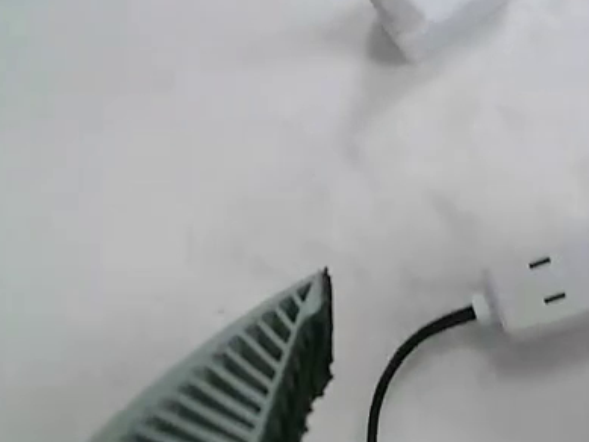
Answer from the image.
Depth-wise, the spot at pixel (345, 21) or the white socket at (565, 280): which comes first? white socket at (565, 280)
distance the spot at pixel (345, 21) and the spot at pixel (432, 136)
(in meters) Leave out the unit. 0.063
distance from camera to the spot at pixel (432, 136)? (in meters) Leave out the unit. 0.250
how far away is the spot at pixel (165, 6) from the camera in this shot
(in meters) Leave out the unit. 0.307
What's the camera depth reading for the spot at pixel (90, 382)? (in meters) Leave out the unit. 0.280
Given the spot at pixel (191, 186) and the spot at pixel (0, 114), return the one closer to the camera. spot at pixel (191, 186)
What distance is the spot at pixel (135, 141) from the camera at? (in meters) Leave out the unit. 0.296
